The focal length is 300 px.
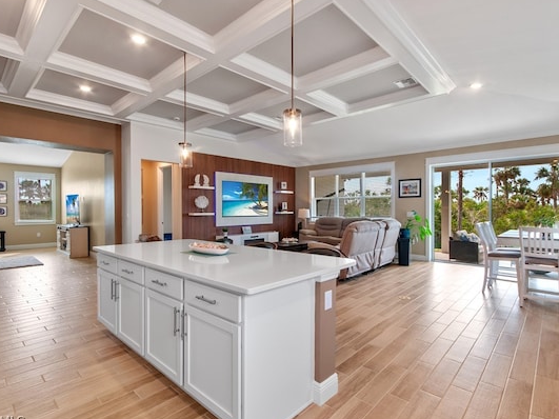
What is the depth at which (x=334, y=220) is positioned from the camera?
7445 millimetres

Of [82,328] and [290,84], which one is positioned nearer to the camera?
[82,328]

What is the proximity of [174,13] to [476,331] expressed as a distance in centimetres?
408

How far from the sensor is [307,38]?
9.90 ft

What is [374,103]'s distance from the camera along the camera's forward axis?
4.75m

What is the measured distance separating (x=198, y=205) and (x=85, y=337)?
4.00 meters

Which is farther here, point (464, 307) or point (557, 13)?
point (464, 307)

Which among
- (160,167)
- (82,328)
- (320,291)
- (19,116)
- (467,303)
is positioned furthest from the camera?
(160,167)

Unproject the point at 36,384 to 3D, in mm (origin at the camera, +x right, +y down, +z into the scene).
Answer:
(-1690, 1222, 2172)

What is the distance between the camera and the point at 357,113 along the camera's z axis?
16.7 ft

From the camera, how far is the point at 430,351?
100 inches

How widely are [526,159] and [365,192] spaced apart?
338 cm

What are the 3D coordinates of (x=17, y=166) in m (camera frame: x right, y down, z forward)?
(-7.87, -1.28, 9.41)

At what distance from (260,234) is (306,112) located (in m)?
3.64

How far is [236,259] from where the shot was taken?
91.0 inches

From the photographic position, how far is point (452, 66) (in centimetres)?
352

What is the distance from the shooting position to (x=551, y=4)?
7.74 ft

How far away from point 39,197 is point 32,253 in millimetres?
2222

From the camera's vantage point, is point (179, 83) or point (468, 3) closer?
point (468, 3)

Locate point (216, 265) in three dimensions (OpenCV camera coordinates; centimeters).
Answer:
(-42, 38, 204)

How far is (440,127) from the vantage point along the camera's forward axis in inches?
218

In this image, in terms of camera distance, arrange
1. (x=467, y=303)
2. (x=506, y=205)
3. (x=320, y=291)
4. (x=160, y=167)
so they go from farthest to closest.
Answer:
1. (x=160, y=167)
2. (x=506, y=205)
3. (x=467, y=303)
4. (x=320, y=291)

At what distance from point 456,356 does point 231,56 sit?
138 inches
